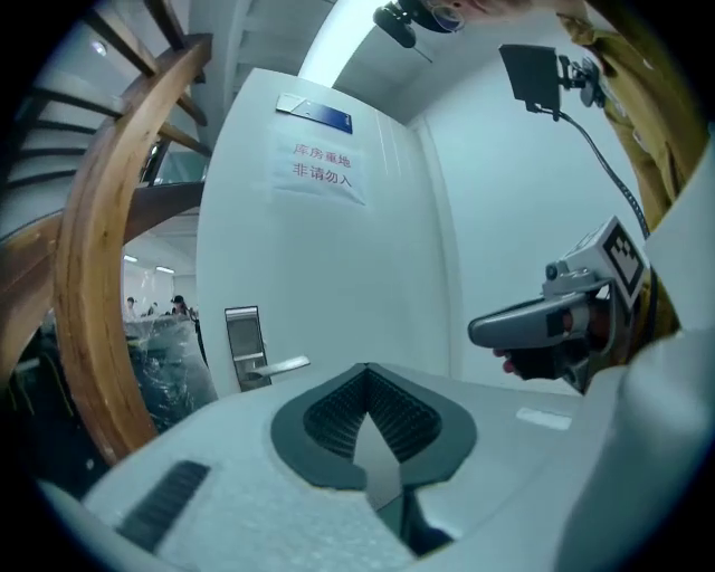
Operator: Range to the spot at pixel (255, 306) in mm?
Robot: about 329 millimetres
Operator: What distance is the paper sign @ (321, 168) from the camera at in mm?
Robot: about 430 millimetres
Operator: Report the depth value at the spot at pixel (289, 272). Answer in mm.
Robot: about 378 millimetres
